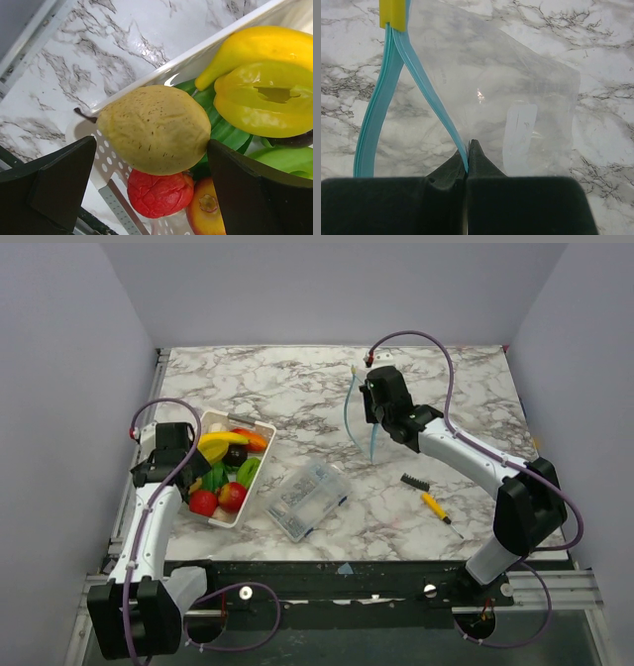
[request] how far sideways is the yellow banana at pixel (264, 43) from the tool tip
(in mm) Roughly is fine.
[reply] 89 to the right
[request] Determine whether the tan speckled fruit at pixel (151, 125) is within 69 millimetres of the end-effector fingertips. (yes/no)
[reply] yes
